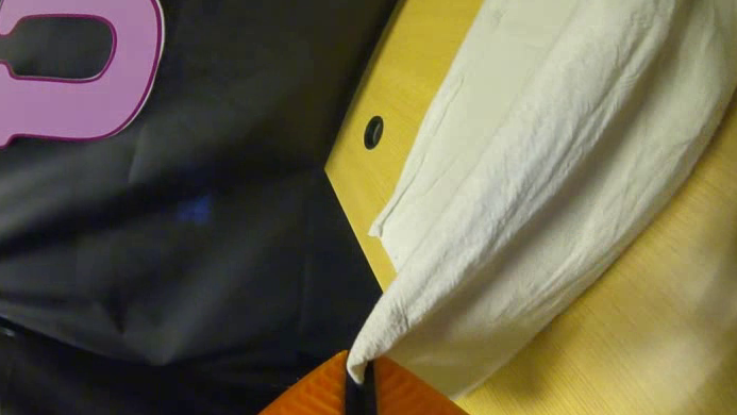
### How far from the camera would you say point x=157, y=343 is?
It's about 513 mm away.

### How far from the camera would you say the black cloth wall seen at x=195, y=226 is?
It's about 505 mm away.

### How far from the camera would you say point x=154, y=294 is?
It's about 495 mm away.

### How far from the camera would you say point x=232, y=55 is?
It's about 406 mm away.

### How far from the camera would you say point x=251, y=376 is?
It's about 540 mm away.

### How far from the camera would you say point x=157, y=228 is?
It's about 470 mm away.

